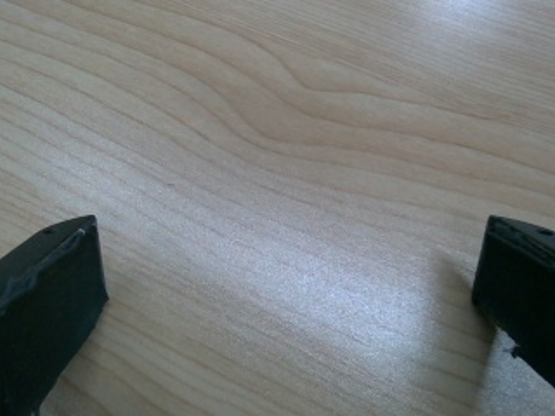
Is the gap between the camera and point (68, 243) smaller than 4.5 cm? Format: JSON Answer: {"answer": false}
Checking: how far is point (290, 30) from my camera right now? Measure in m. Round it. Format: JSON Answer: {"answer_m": 0.14}
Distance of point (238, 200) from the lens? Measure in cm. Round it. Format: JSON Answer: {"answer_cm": 11}
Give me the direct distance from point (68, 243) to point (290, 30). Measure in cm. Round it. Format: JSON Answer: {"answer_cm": 11}
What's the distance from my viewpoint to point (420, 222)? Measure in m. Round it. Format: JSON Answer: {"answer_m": 0.11}
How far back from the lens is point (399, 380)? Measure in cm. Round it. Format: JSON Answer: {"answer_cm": 9}
